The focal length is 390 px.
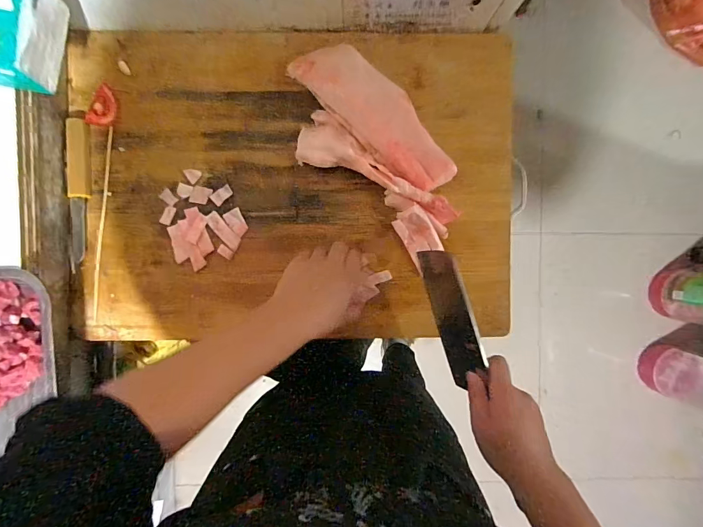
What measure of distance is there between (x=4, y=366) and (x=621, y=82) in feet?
5.571

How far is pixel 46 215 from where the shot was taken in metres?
0.452

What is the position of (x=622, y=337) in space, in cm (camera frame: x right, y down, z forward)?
(87.9, 24.0, 125.0)

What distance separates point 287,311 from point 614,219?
4.112 ft

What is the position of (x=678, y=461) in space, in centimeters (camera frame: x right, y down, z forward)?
(105.4, 63.7, 124.0)

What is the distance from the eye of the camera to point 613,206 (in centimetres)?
125.2

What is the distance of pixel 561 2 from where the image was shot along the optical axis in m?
1.267

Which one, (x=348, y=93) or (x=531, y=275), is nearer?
(x=348, y=93)

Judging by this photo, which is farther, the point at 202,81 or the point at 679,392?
the point at 679,392

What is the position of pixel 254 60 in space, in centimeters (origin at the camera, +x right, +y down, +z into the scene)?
(-12.3, -25.9, 49.7)

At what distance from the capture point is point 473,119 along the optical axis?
19.42 inches

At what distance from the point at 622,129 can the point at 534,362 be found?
88.0 cm

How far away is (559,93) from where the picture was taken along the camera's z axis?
4.650ft

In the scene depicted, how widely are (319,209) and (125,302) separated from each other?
0.909 feet

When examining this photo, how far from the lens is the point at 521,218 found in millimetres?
1194

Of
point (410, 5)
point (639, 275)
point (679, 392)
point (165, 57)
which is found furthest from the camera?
point (639, 275)

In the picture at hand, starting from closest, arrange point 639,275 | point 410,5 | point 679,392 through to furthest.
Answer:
1. point 410,5
2. point 679,392
3. point 639,275

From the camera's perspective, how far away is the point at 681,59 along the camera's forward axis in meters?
1.168

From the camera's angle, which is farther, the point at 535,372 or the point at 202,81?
the point at 535,372

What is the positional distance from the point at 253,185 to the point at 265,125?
78 mm

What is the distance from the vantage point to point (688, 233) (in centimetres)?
120.1

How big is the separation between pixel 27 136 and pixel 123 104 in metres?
0.110

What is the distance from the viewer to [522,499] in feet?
1.182
